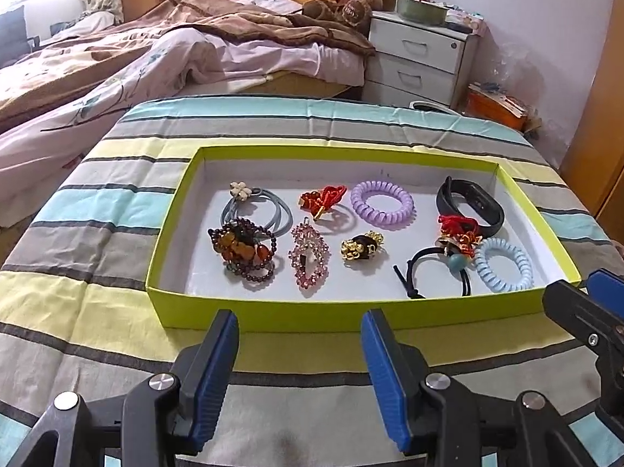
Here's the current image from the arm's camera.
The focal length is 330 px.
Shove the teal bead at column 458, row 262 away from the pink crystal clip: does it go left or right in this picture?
right
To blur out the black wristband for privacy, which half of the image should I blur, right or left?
right
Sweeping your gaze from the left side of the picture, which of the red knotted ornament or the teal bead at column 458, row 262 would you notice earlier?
the red knotted ornament
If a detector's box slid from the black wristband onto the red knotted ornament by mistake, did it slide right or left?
left
